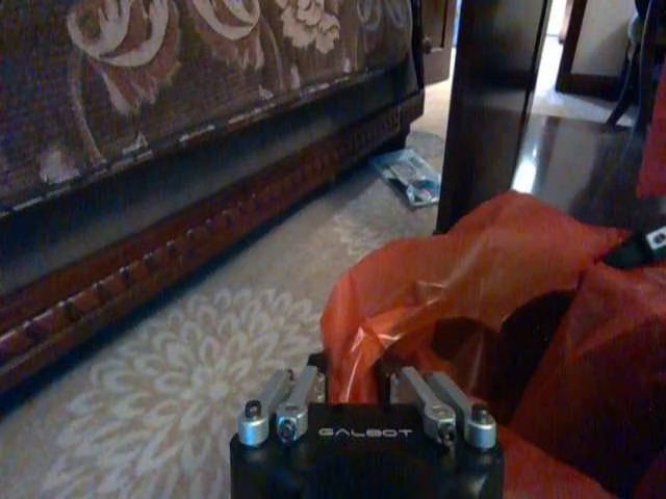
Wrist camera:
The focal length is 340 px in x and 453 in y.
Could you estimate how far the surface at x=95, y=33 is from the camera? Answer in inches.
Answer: 15.0 inches
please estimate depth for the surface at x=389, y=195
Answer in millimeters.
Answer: 1089 millimeters
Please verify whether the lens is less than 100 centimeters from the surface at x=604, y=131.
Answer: no
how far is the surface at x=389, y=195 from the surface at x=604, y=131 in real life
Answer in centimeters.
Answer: 138.7 centimeters
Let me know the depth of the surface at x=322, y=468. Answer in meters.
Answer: 0.113 meters
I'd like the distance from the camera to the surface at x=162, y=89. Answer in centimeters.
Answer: 44.8 centimeters
